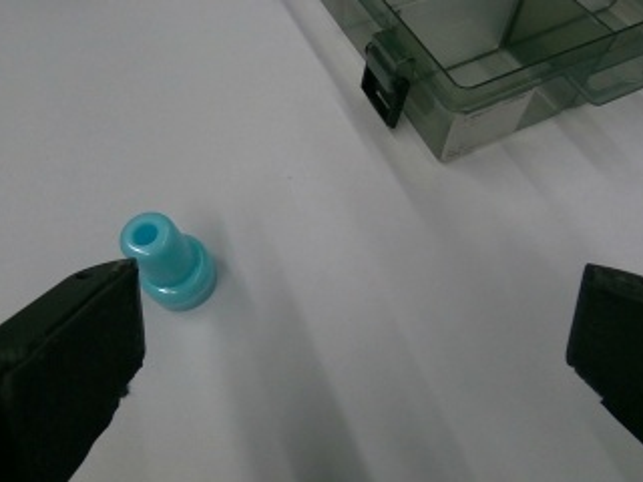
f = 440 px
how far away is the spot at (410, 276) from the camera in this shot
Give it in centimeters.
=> Around 16 centimeters.
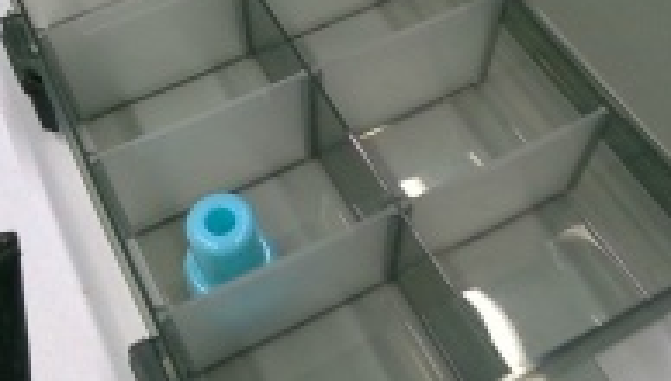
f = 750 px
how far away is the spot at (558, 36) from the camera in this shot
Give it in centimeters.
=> Around 21 centimeters.
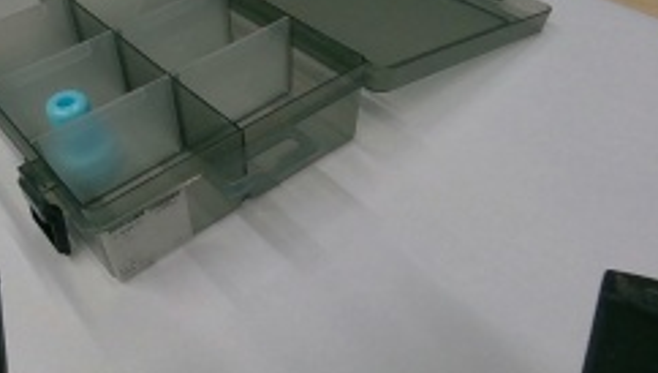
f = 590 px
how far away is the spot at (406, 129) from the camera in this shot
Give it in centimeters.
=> Around 28 centimeters.
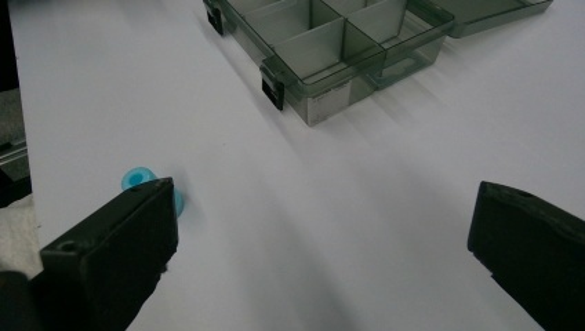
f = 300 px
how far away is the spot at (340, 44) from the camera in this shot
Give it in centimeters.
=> Around 24 centimeters.
